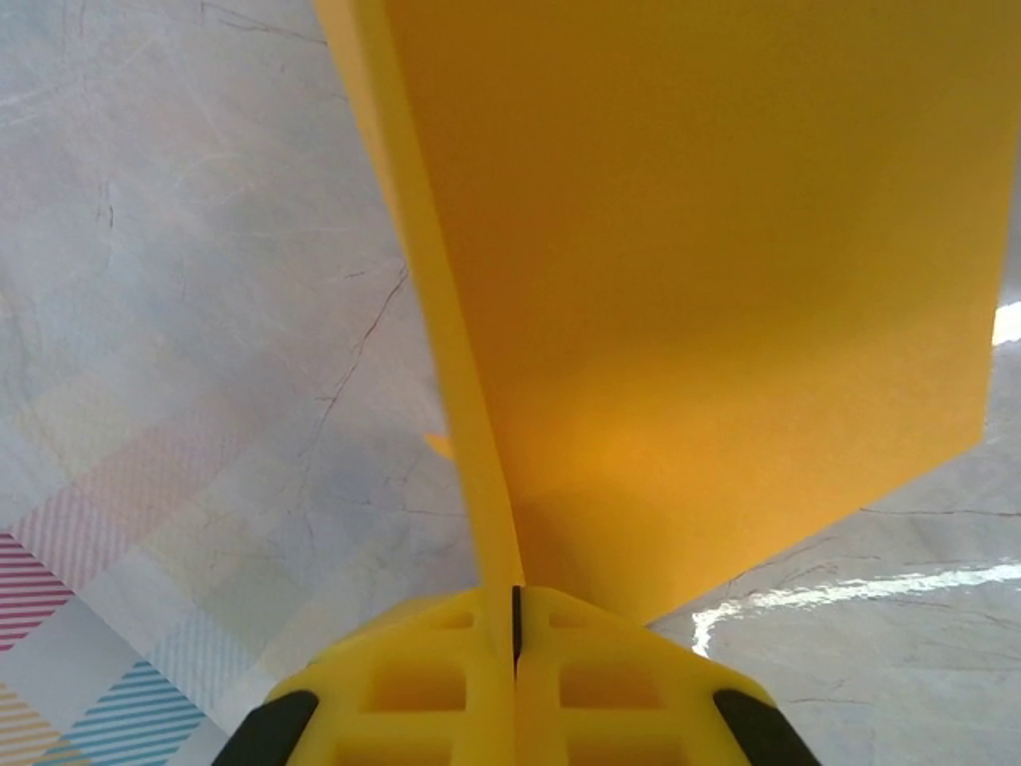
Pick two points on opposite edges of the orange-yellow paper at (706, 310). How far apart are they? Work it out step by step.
Actual size ≈ 9.3 cm
Edge pixels: (425, 310), (993, 310)
Apparent size = 993 - 425 = 568 px
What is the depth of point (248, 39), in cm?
11.4
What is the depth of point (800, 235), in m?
0.085
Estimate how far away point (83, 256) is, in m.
0.192
